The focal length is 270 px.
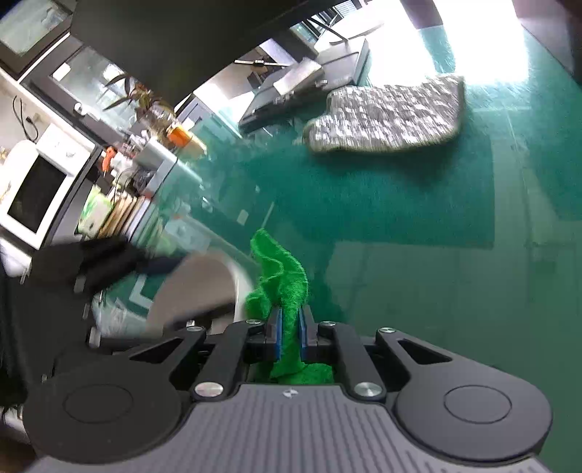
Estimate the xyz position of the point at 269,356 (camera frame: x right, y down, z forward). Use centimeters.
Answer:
(-0.7, 4.1, 9.7)

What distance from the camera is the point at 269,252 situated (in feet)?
0.53

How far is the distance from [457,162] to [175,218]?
396mm

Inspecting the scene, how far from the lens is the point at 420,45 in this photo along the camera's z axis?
0.26 m

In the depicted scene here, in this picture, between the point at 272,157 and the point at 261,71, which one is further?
the point at 261,71

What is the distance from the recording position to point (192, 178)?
0.46m

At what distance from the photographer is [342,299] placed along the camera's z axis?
16.7 centimetres

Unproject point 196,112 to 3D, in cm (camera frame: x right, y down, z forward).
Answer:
(-48.7, -71.7, 127.8)

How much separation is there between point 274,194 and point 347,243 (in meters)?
0.11

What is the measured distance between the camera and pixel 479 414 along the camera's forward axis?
0.04m

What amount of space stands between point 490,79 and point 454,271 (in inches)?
7.99

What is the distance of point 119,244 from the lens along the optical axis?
17.3 centimetres

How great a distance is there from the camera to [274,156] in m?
0.31

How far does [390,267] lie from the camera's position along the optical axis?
0.16m

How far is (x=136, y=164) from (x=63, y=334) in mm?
611

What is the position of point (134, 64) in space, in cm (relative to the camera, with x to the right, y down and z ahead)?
(-28.8, -34.4, 36.4)

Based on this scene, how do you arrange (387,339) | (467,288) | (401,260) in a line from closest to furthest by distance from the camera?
1. (387,339)
2. (467,288)
3. (401,260)

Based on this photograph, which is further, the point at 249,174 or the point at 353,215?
the point at 249,174

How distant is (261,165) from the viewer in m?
0.32

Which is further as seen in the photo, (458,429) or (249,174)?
(249,174)

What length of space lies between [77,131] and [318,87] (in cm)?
110.0

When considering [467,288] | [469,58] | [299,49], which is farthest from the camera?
[299,49]

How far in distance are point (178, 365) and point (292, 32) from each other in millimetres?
462
